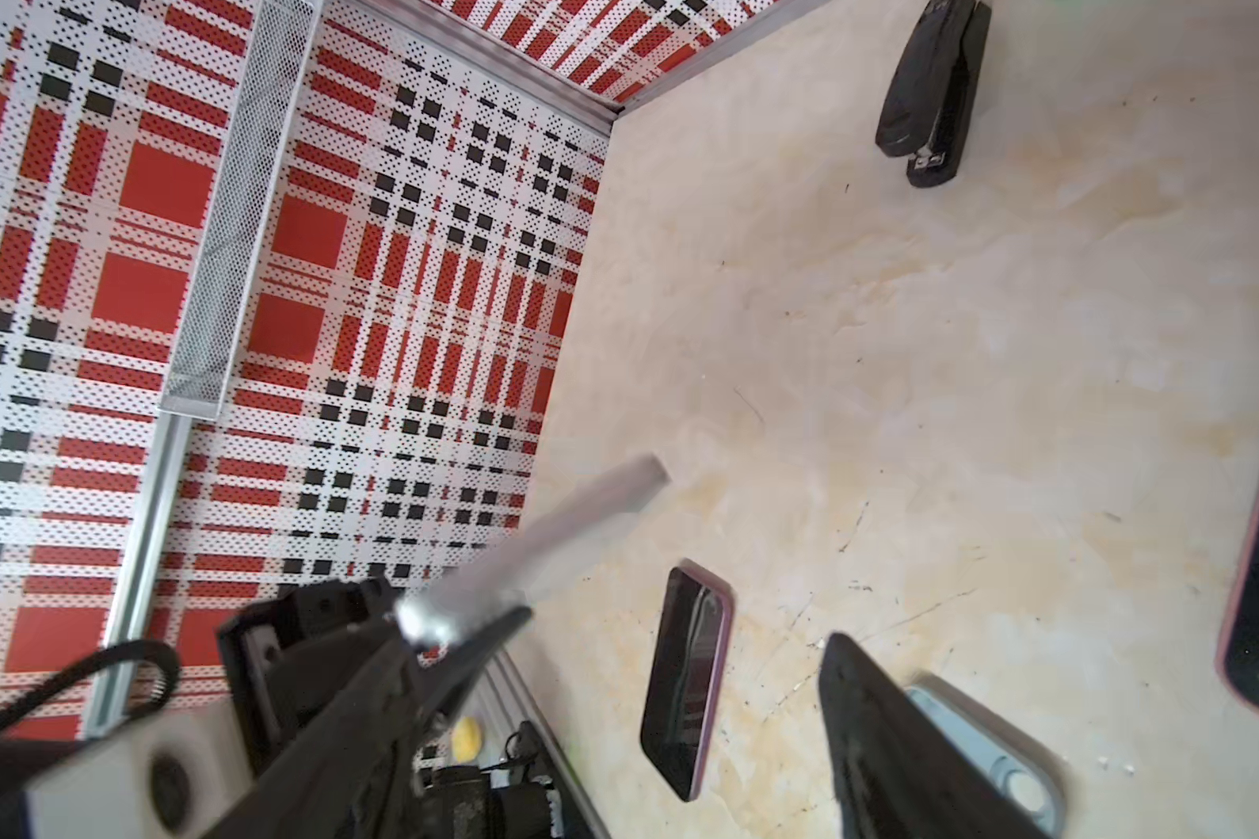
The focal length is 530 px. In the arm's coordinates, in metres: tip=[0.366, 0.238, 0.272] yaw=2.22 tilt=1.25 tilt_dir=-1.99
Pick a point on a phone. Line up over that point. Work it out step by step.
Phone: pixel (698, 599)
Going straight down, the gripper lands at: (1115, 676)
Offset right in the picture ≈ -0.243 m
Offset up in the picture ≈ 0.055 m
Picture right, in the arm's axes = (cos(yaw), sin(yaw)) = (cos(2.22), sin(2.22)) = (-0.605, 0.797)
Picture up, in the arm's axes = (-sin(yaw), cos(yaw)) = (-0.797, -0.605)
Move = offset right × picture right + offset up × picture up = -0.243 × (-0.605, 0.797) + 0.055 × (-0.797, -0.605) = (0.103, -0.227) m
New position = tip + move = (0.366, 0.238) + (0.103, -0.227) = (0.469, 0.011) m
Distance to move = √(0.103² + (-0.227)²) = 0.249 m
Lined up already (within 0.02 m)? 0.249 ≥ 0.02, so no
